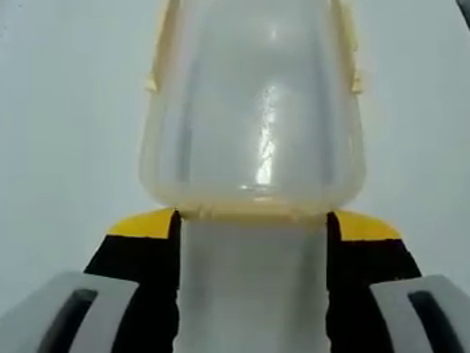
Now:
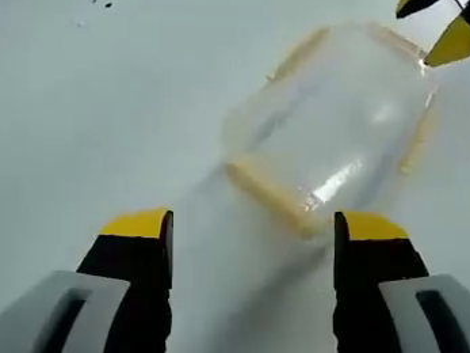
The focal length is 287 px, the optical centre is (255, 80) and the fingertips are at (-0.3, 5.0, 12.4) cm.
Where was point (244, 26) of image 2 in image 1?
[97, 40]
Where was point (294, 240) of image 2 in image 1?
[300, 229]
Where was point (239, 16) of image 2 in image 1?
[87, 33]
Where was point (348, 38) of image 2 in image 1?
out of view
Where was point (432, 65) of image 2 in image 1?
out of view
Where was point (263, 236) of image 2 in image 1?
[264, 246]
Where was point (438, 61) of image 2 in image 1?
out of view
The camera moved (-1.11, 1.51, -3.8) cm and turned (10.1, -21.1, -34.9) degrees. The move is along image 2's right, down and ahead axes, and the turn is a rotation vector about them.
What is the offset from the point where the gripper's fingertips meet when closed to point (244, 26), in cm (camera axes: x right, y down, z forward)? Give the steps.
Match in image 1: (97, 40)
Lens distortion: too large to triangulate
Estimated depth ≈ 34.1 cm
Right of the camera = (x - centre x) * depth / focal length = (244 - 255) * 34.1 / 287 = -1.3 cm
Down from the camera = (y - centre y) * depth / focal length = (26 - 80) * 34.1 / 287 = -6.4 cm
Offset = (right, down, depth) - fingertips = (-1.3, -6.4, 34.1) - (-0.3, 5.0, 12.4) = (-1.0, -11.4, 21.7) cm
Would closing now pinch that exact spot? no
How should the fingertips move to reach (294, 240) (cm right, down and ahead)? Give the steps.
Match in image 1: (300, 229)
Lens distortion: too large to triangulate
Estimated depth ≈ 18.7 cm
Right of the camera ≈ 2.9 cm
Down from the camera ≈ 11.8 cm
Offset = (right, down, depth) - fingertips = (2.9, 11.8, 18.7) - (-0.3, 5.0, 12.4) = (3.2, 6.8, 6.3) cm
Would closing now pinch that exact spot? no
